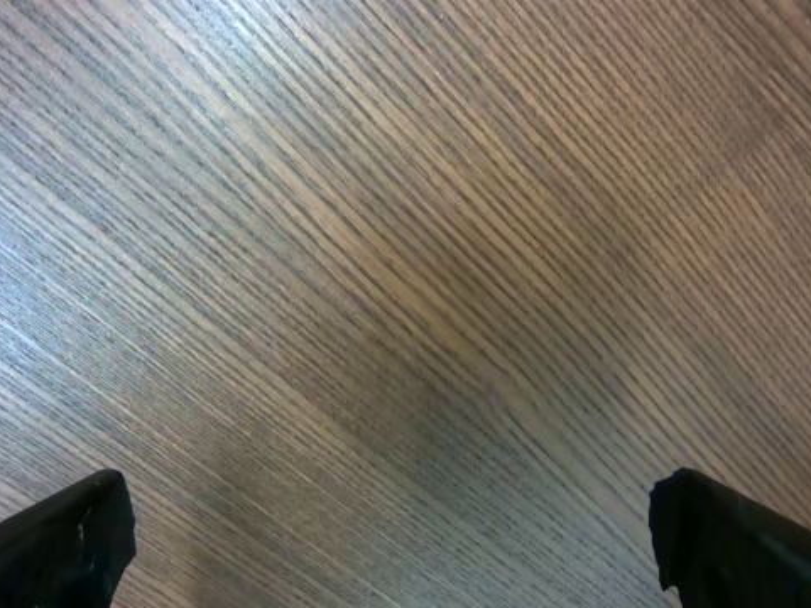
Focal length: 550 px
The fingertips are 0.045 m off the table.
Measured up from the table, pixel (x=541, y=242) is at 0.000 m.
